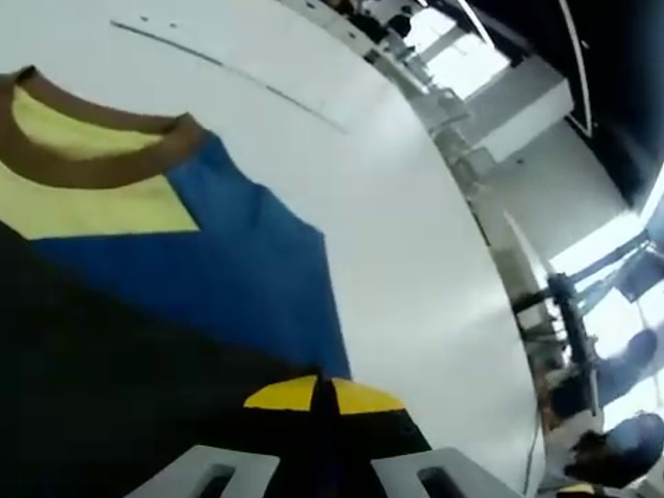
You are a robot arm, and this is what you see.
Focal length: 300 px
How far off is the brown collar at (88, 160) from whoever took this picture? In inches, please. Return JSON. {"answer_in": 3.9}
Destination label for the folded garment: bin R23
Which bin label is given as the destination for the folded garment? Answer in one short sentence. The folded garment should go in bin R23.
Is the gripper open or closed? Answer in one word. Closed
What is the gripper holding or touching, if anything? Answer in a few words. The edge of a shirt
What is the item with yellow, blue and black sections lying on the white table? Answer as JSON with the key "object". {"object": "shirt"}
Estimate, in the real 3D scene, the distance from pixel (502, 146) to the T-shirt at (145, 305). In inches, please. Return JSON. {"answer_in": 180.9}
